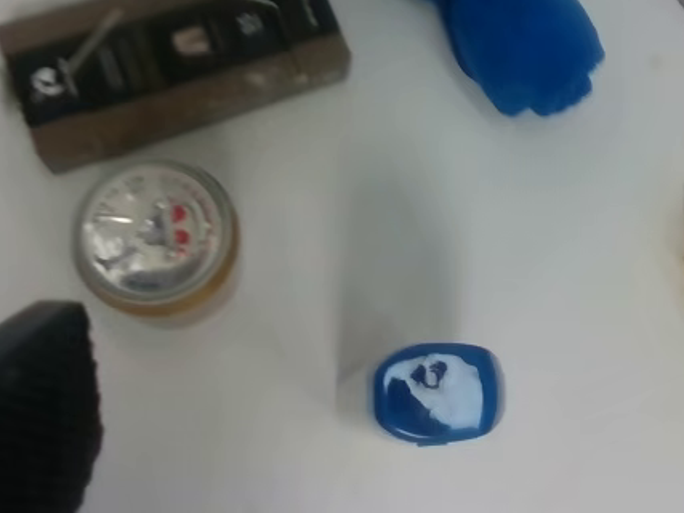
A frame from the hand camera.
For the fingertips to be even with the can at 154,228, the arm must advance 25.0 centimeters.
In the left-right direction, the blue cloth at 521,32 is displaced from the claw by 2.1 centimeters right.
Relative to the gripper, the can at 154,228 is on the left.
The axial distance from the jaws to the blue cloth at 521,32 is 37.2 centimeters.
